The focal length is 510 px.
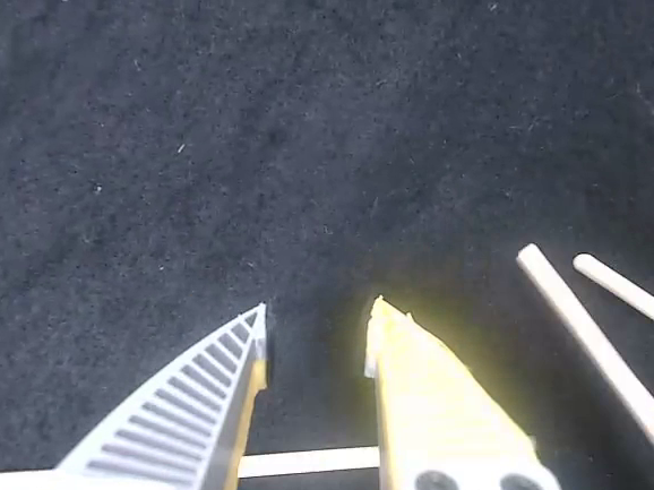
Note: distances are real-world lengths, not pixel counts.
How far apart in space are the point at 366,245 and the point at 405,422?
0.075 m

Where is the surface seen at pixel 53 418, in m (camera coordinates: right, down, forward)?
(-0.082, 0.052, 0.154)

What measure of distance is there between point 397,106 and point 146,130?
0.076 m

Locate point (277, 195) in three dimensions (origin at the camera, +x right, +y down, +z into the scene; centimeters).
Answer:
(-1.5, -1.5, 15.6)

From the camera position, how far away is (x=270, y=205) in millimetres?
156

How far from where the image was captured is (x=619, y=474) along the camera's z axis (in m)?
0.162

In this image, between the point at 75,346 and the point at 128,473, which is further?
the point at 75,346

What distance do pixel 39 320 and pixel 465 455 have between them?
0.130 m

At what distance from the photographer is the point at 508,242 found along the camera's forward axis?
0.159m

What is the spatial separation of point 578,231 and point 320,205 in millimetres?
80

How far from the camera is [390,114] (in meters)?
0.157

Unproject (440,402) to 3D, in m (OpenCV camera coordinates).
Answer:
(0.021, 0.029, 0.094)

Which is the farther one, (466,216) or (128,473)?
(466,216)

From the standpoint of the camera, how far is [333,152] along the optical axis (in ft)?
0.513

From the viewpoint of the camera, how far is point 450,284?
6.24 inches

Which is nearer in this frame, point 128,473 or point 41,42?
point 128,473

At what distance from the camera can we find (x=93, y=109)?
15.4 centimetres

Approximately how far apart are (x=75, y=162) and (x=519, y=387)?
151mm

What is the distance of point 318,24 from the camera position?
0.156 m

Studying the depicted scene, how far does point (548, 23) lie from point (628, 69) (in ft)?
0.095

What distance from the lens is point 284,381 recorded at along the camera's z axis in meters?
0.156
